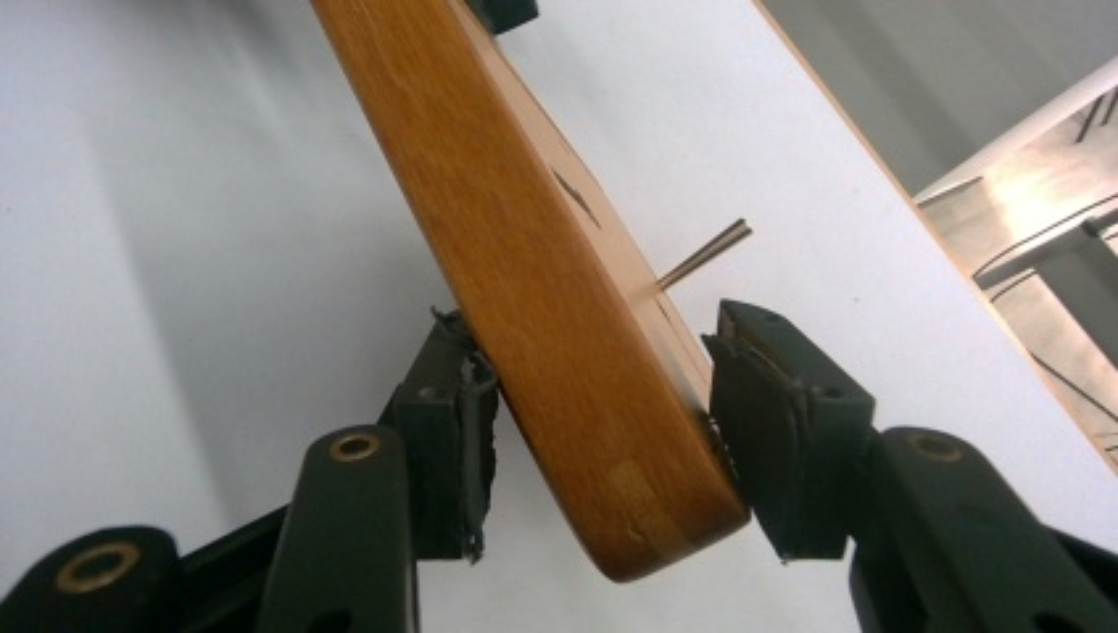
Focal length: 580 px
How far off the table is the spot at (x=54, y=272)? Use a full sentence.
Measured up from the table, the spot at (x=54, y=272) is at 0.0 in.

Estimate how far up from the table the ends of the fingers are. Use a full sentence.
The tool tip's height over the table is 3.8 in.

